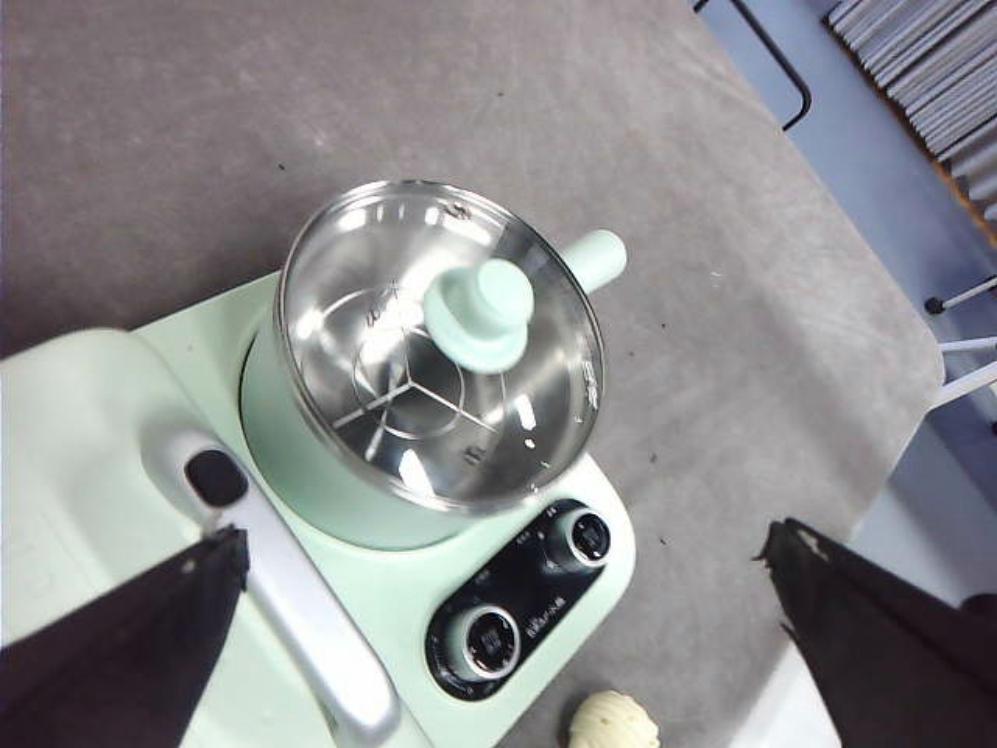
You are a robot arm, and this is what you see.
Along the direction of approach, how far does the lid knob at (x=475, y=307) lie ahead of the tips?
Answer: 17 centimeters
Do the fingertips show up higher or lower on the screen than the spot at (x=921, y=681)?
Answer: higher
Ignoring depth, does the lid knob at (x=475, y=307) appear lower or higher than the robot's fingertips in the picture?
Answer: higher
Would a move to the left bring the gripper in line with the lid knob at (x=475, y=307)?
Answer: yes
